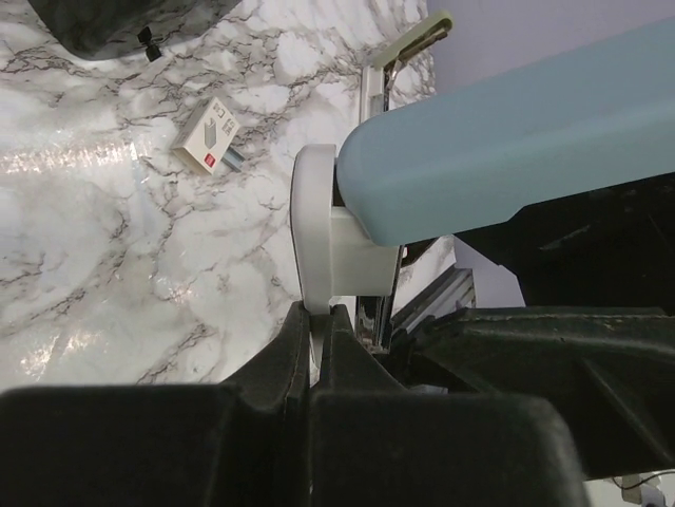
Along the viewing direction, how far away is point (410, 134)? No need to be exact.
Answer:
I'd say 9 centimetres.
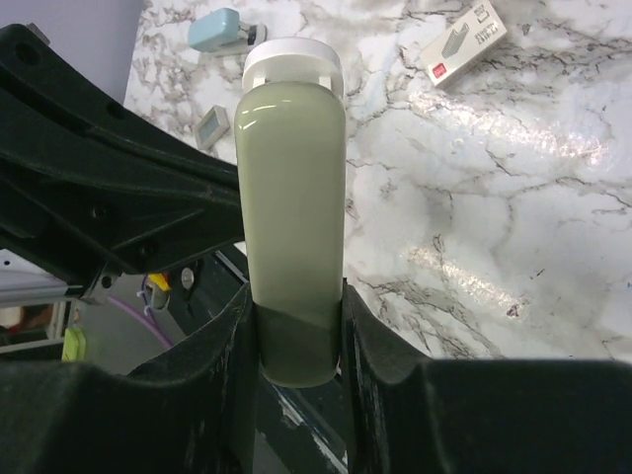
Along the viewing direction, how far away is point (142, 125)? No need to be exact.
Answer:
I'd say 16 centimetres.
